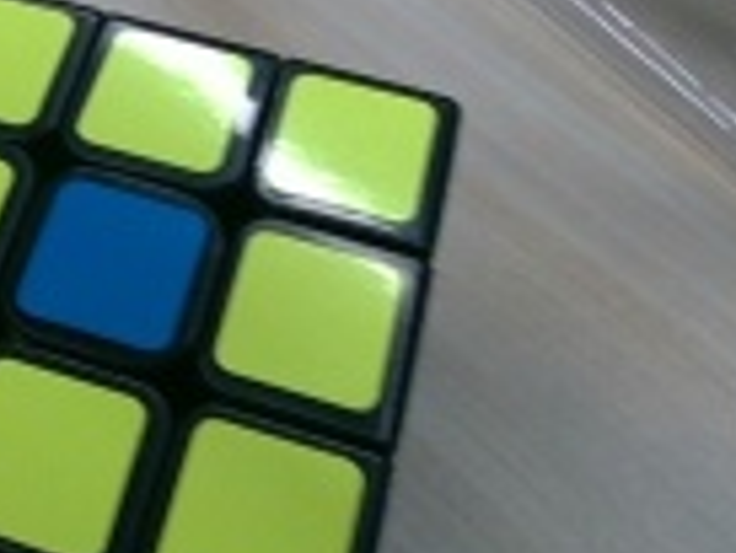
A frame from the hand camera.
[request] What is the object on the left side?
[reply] It is a puzzle cube with black edges, partly cut off by the frame.
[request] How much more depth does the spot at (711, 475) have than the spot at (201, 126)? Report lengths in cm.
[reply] 5.8
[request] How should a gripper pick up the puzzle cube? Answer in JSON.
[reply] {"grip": "two opposite sides", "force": "firm but gentle", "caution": "keep the layers aligned so they don't twist"}
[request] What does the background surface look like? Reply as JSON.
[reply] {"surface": "smooth, greyish-brown with faint wood-like streaks"}
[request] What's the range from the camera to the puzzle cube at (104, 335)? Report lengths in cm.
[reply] 10.1
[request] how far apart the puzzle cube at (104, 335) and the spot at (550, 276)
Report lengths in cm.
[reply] 9.1
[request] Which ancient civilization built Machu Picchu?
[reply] Machu Picchu was built by the Inca in the 15th century.
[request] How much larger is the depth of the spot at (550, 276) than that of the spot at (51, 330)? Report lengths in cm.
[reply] 7.7
